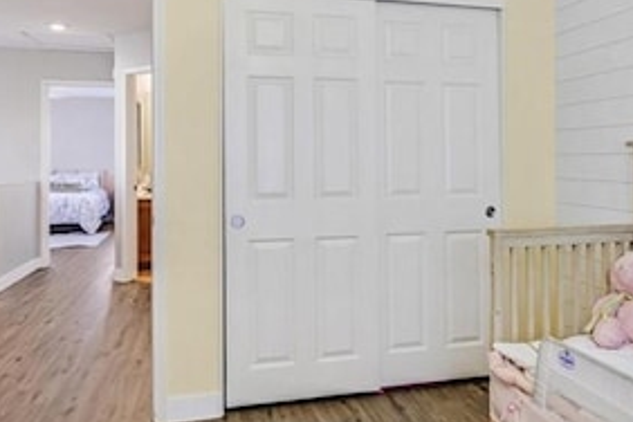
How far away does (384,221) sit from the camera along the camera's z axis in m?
3.02

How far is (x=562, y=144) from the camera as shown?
311 centimetres

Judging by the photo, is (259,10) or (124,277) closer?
(259,10)

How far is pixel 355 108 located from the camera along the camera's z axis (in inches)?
115

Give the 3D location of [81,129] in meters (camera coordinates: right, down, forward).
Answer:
(-4.12, -1.50, 10.55)

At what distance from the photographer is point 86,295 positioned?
17.4 feet

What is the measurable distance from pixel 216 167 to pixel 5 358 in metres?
1.96

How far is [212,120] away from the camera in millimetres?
2755

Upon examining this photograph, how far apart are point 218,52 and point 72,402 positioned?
1838mm

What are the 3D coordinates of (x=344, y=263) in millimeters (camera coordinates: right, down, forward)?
(151, 250, 2964)

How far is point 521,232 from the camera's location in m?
2.42

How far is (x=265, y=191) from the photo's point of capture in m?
2.85

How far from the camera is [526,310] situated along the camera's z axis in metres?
2.49

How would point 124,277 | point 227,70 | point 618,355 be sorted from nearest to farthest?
point 618,355, point 227,70, point 124,277

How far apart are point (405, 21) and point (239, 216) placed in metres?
1.32

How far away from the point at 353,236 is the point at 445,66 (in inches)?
40.6

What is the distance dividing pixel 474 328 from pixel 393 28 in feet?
5.44

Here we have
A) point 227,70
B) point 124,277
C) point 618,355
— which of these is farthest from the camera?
point 124,277

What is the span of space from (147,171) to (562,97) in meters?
4.81

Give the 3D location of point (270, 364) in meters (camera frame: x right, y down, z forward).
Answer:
(-0.21, 0.72, 2.91)

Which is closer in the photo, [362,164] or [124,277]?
[362,164]

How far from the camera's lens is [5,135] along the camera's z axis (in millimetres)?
6365

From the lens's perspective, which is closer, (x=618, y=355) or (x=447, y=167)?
(x=618, y=355)
